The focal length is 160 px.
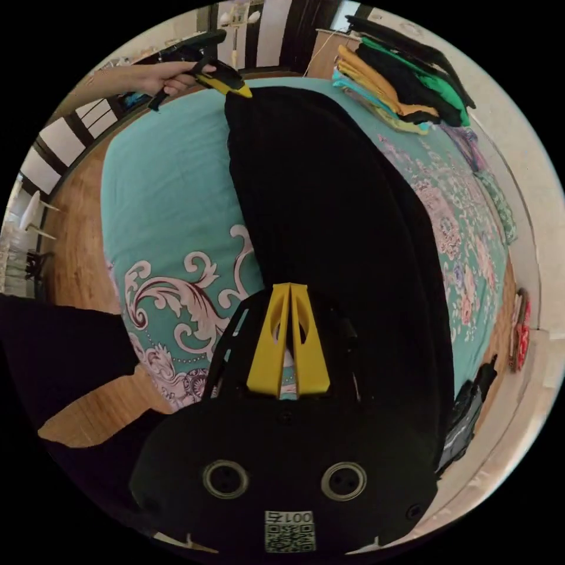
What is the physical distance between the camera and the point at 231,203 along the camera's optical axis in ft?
0.64

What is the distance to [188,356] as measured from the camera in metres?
0.17

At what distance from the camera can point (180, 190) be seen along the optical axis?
0.616ft

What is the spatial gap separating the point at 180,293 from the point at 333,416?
0.652 ft

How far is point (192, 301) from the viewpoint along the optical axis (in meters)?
0.18

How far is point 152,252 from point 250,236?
136mm

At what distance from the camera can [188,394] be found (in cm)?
16.8

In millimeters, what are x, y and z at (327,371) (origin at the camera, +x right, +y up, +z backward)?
(18, -35, -65)

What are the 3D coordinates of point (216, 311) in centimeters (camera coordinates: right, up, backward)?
(-8.0, -2.6, -18.4)

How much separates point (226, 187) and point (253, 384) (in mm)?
235

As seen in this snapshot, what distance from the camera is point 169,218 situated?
0.598 ft

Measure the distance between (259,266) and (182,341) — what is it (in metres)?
0.13

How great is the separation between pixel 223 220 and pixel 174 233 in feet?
0.23

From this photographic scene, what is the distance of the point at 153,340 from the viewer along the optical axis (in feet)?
0.54

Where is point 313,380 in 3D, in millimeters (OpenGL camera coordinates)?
(12, -38, -62)

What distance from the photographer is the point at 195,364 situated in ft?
0.57

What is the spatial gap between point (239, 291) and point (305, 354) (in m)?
0.14

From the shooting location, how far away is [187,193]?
18.8cm
